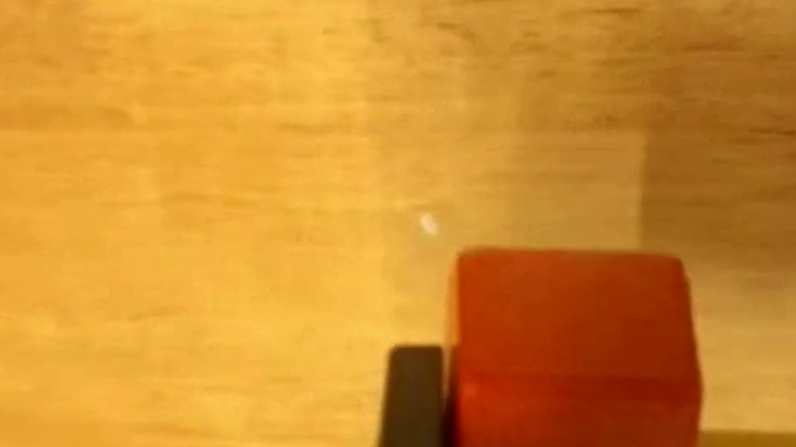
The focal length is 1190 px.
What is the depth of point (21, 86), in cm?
24.4
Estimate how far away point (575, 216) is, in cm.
23.6
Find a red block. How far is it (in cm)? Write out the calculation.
Position in the image: (577, 382)
Edge pixels: (452, 394), (700, 394)
Size in pixels = 700 - 452 = 248 px
Physical size ≈ 3.0 cm
Distance = focal length × physical size / size in pixels = 1190 × 3.0 / 248 = 14.4 cm
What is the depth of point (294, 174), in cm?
24.3
